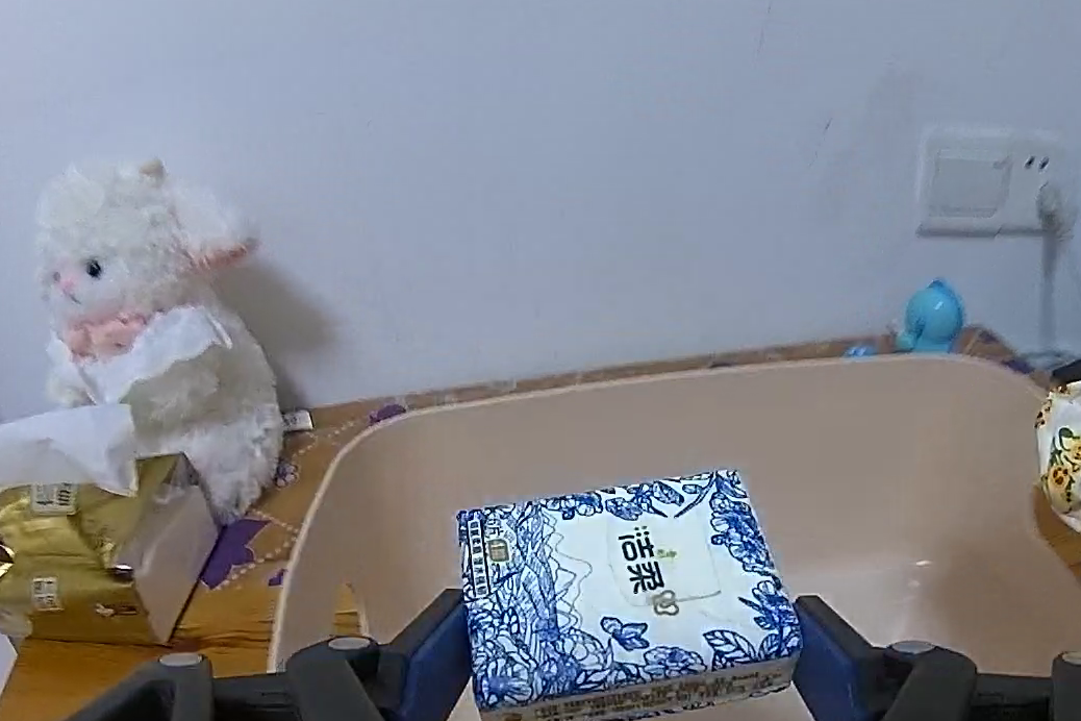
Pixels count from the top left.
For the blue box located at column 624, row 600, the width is 5.8 centimeters.
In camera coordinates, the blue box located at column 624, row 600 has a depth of 14.1 centimeters.
